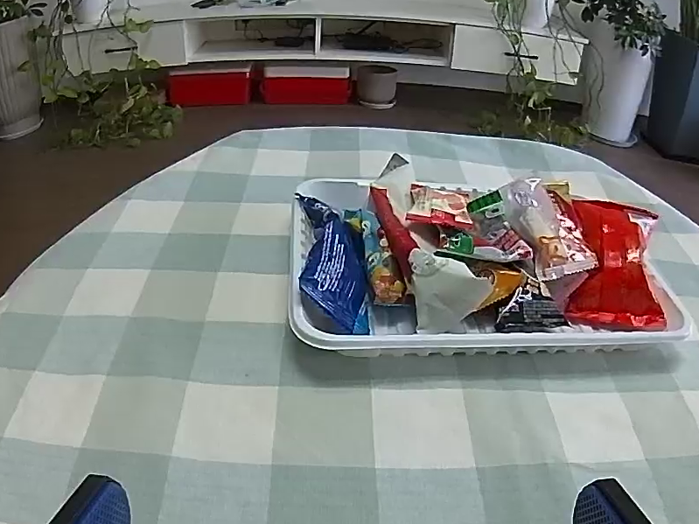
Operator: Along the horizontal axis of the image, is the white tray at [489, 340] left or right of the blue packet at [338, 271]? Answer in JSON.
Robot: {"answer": "right"}
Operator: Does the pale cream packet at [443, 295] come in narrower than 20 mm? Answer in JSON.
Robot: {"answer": false}
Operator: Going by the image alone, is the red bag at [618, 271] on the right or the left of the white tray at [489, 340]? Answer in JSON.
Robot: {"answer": "right"}
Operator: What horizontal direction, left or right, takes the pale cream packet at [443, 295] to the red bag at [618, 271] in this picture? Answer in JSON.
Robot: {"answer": "right"}
